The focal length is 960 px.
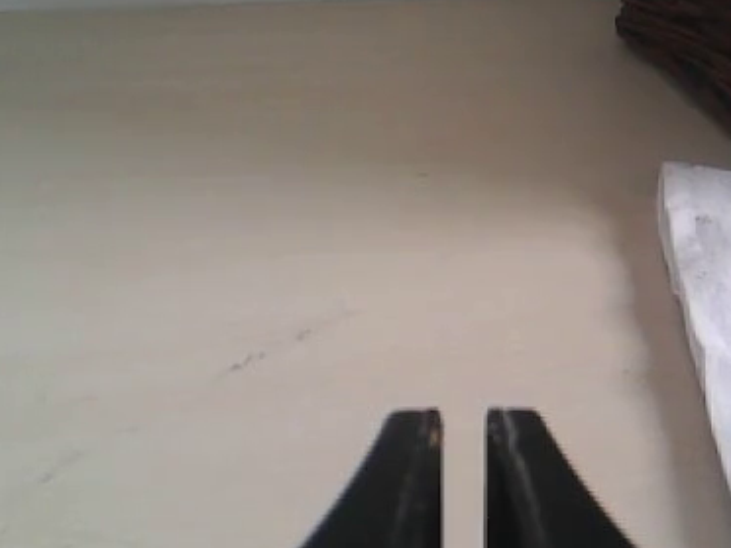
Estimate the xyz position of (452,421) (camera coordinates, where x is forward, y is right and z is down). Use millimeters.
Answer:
(351, 32, 53)

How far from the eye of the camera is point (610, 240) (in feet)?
1.419

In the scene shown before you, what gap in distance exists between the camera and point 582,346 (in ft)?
1.238

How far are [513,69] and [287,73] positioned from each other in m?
0.136

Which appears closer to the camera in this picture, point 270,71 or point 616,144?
point 616,144

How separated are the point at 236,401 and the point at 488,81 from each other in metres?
0.279

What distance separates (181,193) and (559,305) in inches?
7.67

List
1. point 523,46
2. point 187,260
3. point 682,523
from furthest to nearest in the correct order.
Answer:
point 523,46, point 187,260, point 682,523

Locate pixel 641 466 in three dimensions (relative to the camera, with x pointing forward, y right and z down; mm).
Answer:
(329, 95, 66)

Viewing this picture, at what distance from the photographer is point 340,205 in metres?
0.466

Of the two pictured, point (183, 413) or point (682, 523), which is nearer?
point (682, 523)

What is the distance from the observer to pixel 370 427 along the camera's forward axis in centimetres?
35.2

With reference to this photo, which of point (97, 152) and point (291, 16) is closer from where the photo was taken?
point (97, 152)

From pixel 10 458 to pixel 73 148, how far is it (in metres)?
0.212

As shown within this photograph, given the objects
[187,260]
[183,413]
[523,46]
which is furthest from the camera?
[523,46]

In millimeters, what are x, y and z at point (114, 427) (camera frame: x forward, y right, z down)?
(361, -88, 54)

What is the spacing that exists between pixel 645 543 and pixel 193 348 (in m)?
0.186

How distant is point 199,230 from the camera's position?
454mm

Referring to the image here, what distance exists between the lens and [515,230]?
17.38 inches

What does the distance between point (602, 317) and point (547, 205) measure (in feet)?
0.275

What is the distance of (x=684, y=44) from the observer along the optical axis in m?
0.525

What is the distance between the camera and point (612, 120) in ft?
1.706

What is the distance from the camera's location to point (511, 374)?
1.208 ft
